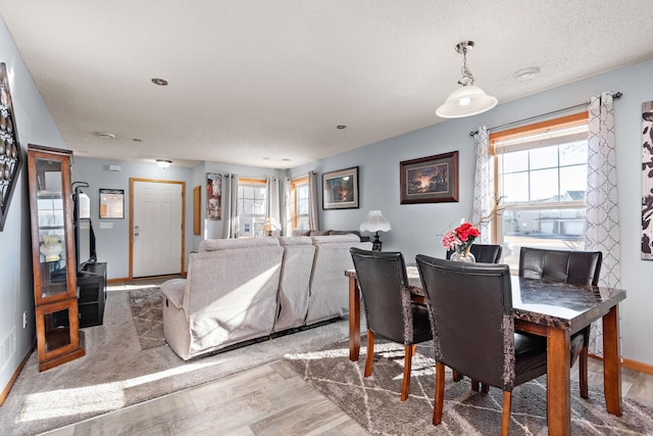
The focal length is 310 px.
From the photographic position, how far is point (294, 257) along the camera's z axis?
120 inches

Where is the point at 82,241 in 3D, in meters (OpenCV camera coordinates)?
(-4.58, 0.44, 5.84)

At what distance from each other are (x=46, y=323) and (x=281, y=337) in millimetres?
2047

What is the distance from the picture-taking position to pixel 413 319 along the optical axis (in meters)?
2.14

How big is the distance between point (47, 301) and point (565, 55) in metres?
4.48

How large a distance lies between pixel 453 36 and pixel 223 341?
296 centimetres

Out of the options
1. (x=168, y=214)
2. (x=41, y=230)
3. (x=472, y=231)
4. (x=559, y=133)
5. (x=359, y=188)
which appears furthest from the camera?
(x=168, y=214)

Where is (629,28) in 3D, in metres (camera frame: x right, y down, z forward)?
(1.99, -1.25, 2.05)

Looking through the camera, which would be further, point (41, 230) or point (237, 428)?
point (41, 230)

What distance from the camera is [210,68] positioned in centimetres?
260

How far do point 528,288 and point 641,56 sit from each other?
6.96ft

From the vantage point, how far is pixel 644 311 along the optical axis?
2.46 m

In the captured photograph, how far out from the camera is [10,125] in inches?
84.0

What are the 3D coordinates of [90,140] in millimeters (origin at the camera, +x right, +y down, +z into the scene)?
(-3581, -1176, 4730)

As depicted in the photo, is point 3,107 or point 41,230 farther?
point 41,230

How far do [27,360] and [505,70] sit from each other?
4.61m

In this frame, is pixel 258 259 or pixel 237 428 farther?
pixel 258 259

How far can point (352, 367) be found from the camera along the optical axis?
2453 mm

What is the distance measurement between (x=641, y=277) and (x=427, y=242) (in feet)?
6.75

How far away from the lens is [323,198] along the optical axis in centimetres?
609

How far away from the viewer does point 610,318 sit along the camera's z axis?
6.04 ft

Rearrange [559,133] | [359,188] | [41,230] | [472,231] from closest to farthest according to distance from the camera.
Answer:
1. [472,231]
2. [41,230]
3. [559,133]
4. [359,188]

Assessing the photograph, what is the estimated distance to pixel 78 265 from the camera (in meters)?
3.66
